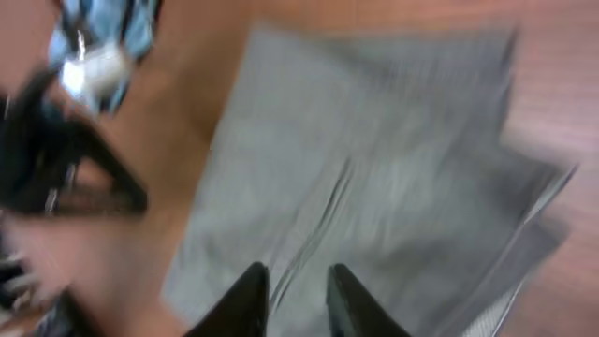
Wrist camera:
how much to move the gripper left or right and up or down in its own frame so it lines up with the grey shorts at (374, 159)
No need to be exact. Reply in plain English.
Aligning the claw with the grey shorts at (374, 159) in the gripper frame takes 60 millimetres to the right and 22 millimetres down.
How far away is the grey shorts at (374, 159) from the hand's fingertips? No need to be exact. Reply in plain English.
Measured from the fingertips, the grey shorts at (374, 159) are 160 millimetres away.
